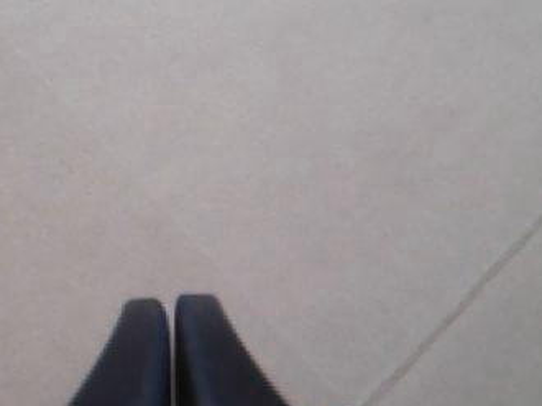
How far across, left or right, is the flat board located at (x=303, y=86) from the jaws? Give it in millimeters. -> 48 mm right.
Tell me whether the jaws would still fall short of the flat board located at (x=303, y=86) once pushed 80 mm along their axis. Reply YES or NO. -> YES.
